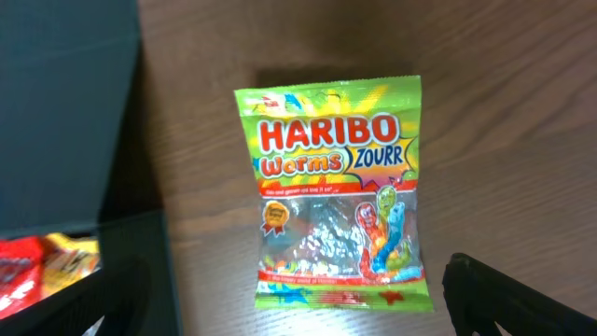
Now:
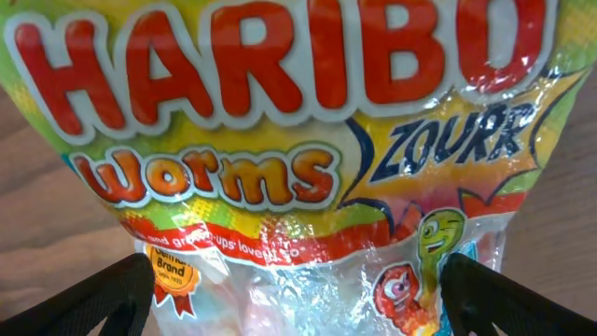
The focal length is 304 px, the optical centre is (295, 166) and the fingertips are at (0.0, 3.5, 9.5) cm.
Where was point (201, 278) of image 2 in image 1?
[289, 216]
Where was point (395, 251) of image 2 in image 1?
[364, 197]
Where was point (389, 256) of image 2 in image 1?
[362, 198]
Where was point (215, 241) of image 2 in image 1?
[300, 191]
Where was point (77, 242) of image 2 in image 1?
[229, 213]
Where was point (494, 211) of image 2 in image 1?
[405, 188]
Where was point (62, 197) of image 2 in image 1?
[233, 190]
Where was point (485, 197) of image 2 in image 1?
[398, 180]
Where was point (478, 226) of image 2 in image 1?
[401, 197]
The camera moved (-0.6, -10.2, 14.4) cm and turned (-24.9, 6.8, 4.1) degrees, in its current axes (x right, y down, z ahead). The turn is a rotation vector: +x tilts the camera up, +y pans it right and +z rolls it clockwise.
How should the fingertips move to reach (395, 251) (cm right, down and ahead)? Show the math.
Same point in image 1: (364, 197)
Lens distortion: small
Corrected for the turn = (364, 197) rotated by (24.9, -6.8, -4.1) degrees = (326, 58)
Parallax in y = 58 - 251 = -193 px
Pixels from centre = 58 - 166 = -108 px
Depth = (focal length * move down - pixels from centre * move ahead) / parallax = (304 * (-10.2) - (-108) * 14.4) / (-193) = (-3100.8 - (-1555.2)) / (-193) = -1545.6 / (-193) = 8.0 cm
Right of the camera = (x - centre x) * depth / focal length = (395 - 295) * 8.0 / 304 = 2.6 cm
Down from the camera = (y - centre y) * depth / focal length = (251 - 166) * 8.0 / 304 = 2.2 cm
From the fingertips = (right, down, depth) - fingertips = (2.6, 2.2, 8.0) - (0.0, 3.5, 9.5) = (2.6, -1.3, -1.5) cm
Between the fingers? maybe
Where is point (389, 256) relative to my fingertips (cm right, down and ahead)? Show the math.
Same point in image 1: (362, 198)
Lens distortion: small
Corrected for the turn = (362, 198) rotated by (24.9, -6.8, -4.1) degrees = (324, 59)
Parallax in y = 59 - 256 = -197 px
Pixels from centre = 59 - 166 = -107 px
Depth = (focal length * move down - pixels from centre * move ahead) / parallax = (304 * (-10.2) - (-107) * 14.4) / (-197) = (-3100.8 - (-1540.8)) / (-197) = -1560 / (-197) = 7.9 cm
Right of the camera = (x - centre x) * depth / focal length = (389 - 295) * 7.9 / 304 = 2.4 cm
Down from the camera = (y - centre y) * depth / focal length = (256 - 166) * 7.9 / 304 = 2.3 cm
From the fingertips = (right, down, depth) - fingertips = (2.4, 2.3, 7.9) - (0.0, 3.5, 9.5) = (2.4, -1.2, -1.6) cm
Between the fingers? maybe
